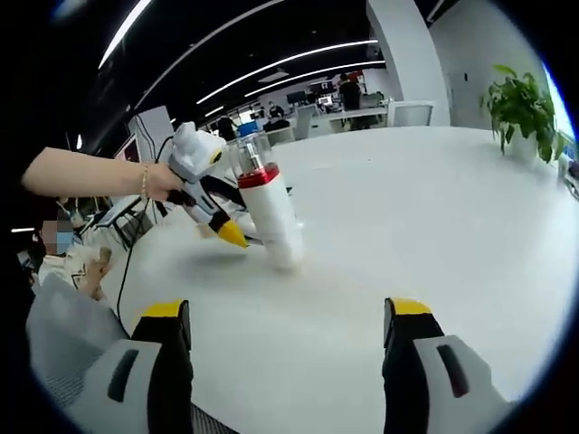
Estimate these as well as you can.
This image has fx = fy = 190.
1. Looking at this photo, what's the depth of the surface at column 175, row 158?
23.9 centimeters.
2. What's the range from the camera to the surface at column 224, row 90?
459.1 centimeters.
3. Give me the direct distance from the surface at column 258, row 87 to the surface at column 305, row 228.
613.0 centimeters.
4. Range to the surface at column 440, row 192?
27.0 centimeters.
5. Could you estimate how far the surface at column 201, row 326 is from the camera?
19.2 centimeters.
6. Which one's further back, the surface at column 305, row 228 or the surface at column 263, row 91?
The surface at column 263, row 91.
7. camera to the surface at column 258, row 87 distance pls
483.2 centimeters.
